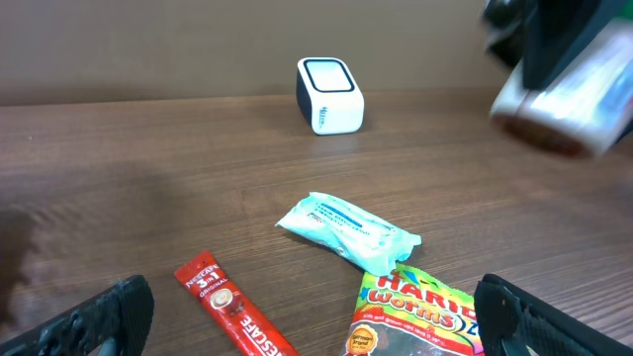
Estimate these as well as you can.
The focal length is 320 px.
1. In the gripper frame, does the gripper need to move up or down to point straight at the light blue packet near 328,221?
Down
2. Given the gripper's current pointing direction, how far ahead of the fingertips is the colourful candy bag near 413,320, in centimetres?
Around 9.8 cm
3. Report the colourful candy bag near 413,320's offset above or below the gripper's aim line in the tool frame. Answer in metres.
Down: 0.130 m
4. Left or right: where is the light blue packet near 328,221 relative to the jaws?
Right
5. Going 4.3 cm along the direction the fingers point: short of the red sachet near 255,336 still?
Yes
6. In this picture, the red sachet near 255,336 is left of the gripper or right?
Left
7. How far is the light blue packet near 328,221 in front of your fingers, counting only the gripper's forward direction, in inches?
Around 7.9 in
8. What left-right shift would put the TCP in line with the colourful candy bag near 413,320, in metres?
Right: 0.073 m
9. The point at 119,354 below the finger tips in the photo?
Yes
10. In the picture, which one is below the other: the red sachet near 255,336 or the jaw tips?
The red sachet near 255,336
